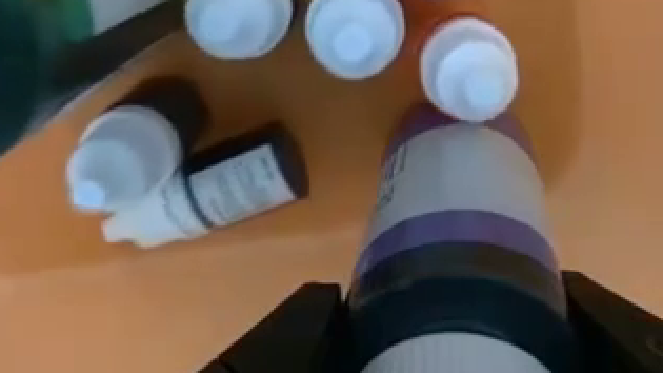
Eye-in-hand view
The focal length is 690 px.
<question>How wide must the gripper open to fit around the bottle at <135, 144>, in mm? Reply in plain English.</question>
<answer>The real width of the bottle at <135, 144> is roughly 16 millimeters.</answer>
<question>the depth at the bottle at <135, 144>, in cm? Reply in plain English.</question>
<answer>Seen from the camera, the bottle at <135, 144> lies at a depth of 12.5 centimeters.</answer>
